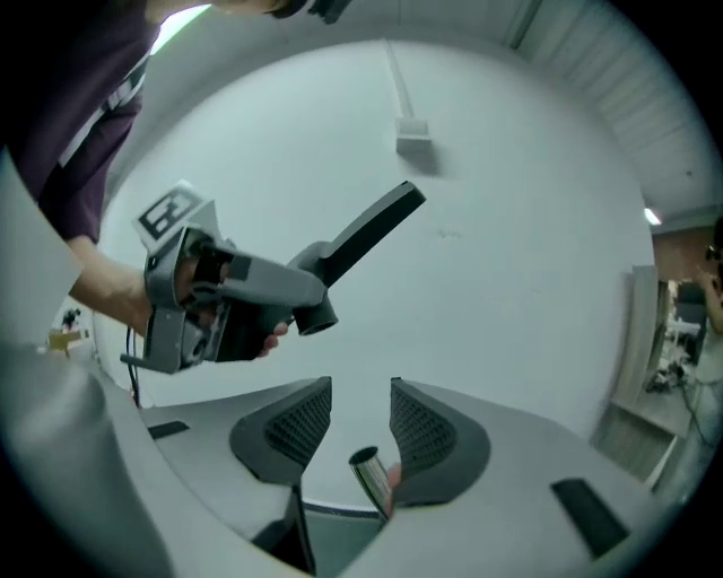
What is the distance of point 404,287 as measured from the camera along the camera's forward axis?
0.358 meters

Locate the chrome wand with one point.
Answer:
(367, 475)

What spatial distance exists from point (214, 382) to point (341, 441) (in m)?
0.430

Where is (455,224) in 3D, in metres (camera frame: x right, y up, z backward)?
(0.210, 0.147, -0.345)

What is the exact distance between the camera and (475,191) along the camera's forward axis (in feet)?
1.099

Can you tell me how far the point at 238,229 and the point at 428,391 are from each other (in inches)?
21.04

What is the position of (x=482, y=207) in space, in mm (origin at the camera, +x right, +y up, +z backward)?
(286, 195, -334)

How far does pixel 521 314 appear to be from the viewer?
33.0cm

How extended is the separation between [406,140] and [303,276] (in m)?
0.413

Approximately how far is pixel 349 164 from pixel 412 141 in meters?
0.161

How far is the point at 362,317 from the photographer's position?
1.204ft

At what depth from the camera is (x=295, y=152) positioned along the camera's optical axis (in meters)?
0.372

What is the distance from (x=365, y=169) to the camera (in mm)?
358

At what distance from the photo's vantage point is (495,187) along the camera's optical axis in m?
0.327

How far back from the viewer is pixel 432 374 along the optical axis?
1.161 feet
